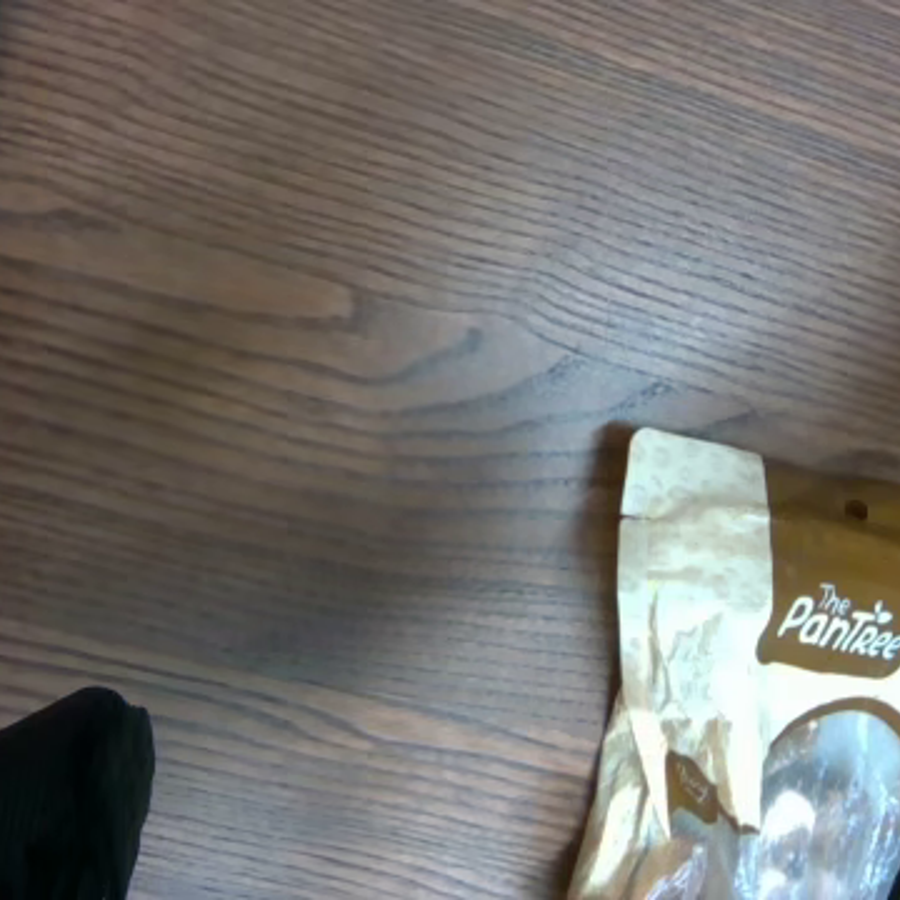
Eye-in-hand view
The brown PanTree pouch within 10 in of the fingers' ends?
yes
